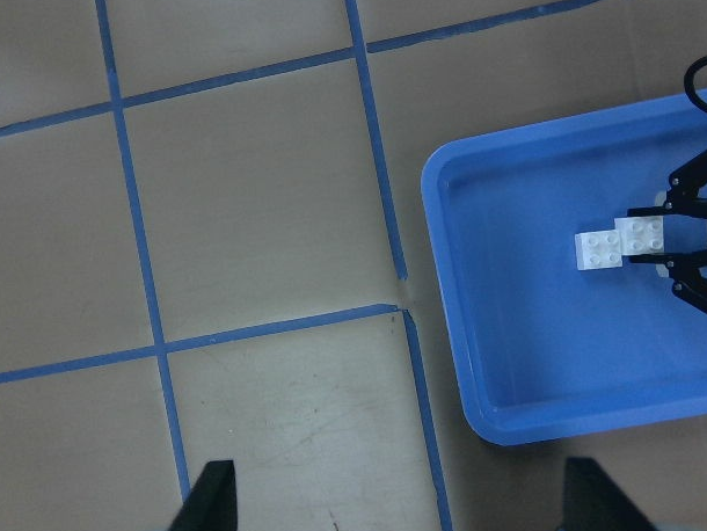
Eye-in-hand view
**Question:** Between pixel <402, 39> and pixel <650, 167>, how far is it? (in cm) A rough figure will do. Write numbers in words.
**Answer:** Twenty-five centimetres

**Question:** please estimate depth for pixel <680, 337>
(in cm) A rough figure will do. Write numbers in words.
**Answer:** Forty-seven centimetres

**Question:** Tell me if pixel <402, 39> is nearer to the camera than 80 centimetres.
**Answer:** Yes

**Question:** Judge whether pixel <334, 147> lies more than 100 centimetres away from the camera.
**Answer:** No

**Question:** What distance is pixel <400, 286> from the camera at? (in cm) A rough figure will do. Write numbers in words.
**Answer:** Fifty centimetres

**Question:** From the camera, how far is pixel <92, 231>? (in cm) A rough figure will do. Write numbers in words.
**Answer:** Fifty-three centimetres

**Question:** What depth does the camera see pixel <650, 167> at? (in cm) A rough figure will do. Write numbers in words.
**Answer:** Forty-seven centimetres

